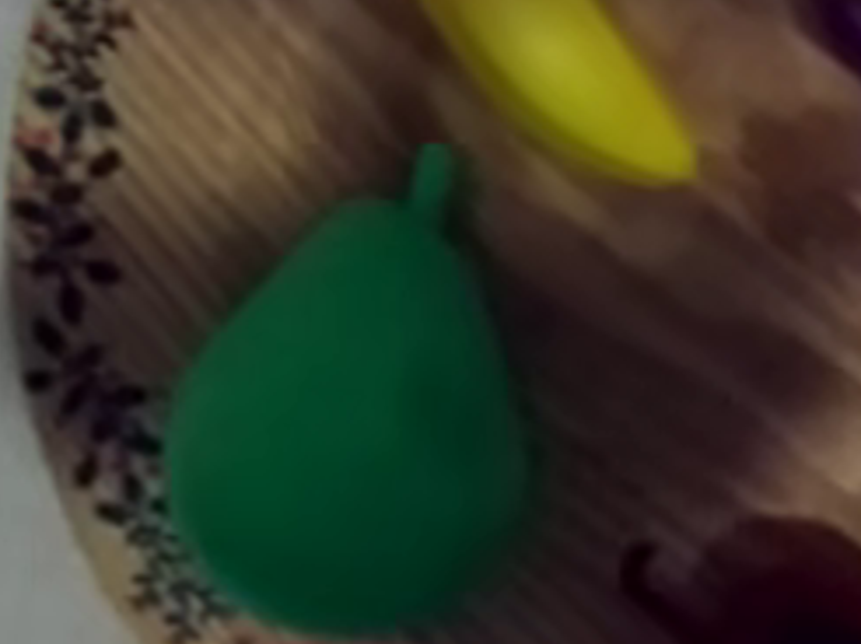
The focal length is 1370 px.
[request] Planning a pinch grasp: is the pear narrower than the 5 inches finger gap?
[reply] Yes.
